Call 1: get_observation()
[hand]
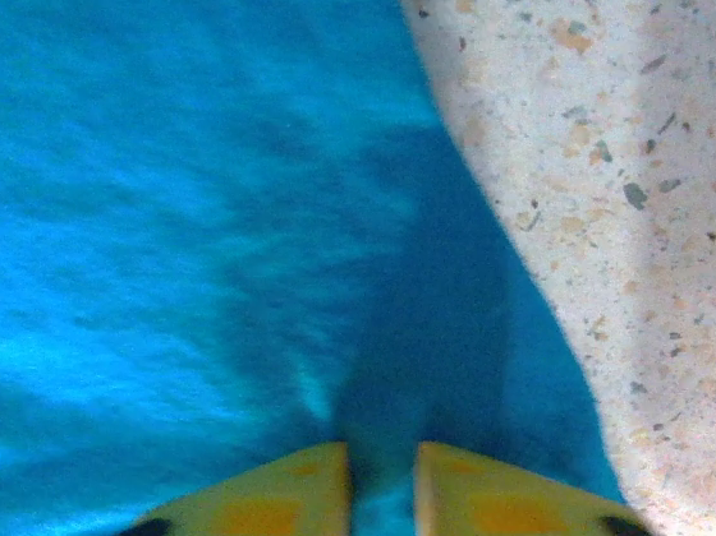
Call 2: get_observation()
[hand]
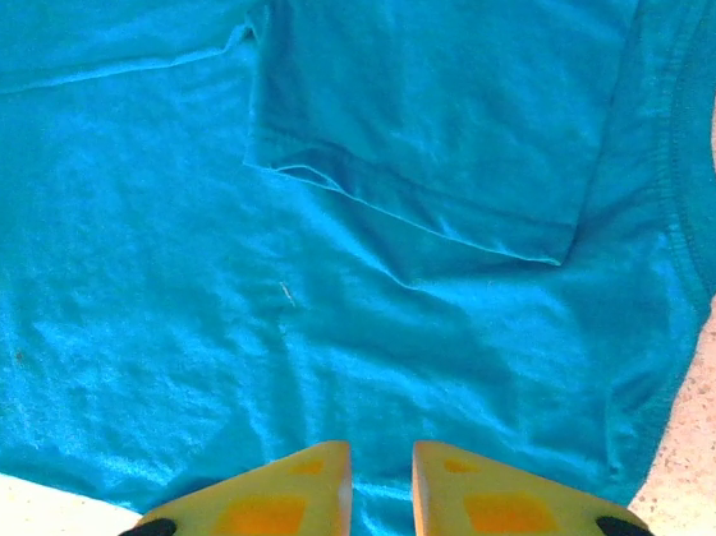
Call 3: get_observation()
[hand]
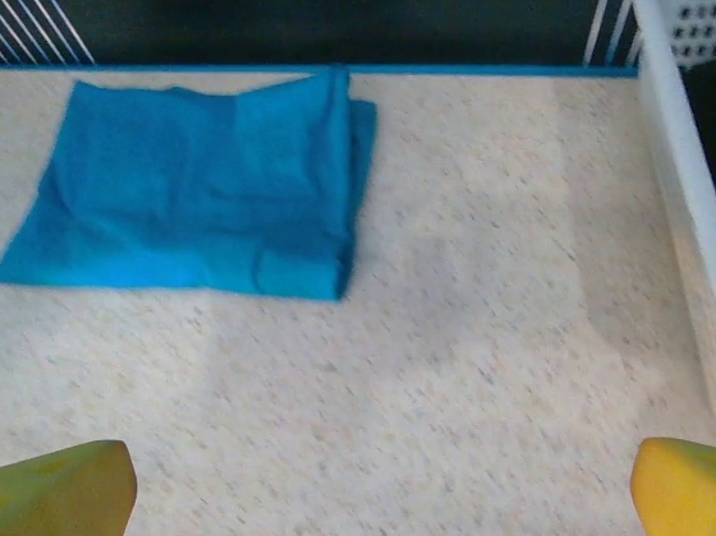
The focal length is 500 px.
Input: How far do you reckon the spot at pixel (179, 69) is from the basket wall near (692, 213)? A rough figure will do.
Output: 47 cm
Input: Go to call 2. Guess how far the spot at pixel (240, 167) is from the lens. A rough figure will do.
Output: 27 cm
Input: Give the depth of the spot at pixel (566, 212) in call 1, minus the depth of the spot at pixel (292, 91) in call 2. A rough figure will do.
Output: -18 cm
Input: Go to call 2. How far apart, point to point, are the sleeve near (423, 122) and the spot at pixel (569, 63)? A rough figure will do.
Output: 7 cm
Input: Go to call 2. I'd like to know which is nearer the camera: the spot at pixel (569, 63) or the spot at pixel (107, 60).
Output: the spot at pixel (569, 63)
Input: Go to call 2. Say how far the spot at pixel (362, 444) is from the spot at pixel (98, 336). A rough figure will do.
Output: 17 cm
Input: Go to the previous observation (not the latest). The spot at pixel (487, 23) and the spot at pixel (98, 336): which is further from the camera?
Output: the spot at pixel (98, 336)
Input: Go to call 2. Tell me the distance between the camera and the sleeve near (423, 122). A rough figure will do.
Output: 24 cm
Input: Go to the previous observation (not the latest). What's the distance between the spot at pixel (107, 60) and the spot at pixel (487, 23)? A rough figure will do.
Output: 22 cm
